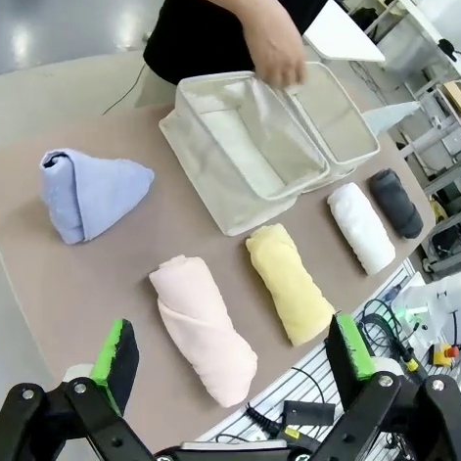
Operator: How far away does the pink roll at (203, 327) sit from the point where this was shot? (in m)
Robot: roughly 0.529 m
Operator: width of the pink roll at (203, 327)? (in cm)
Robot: roughly 9.3 cm
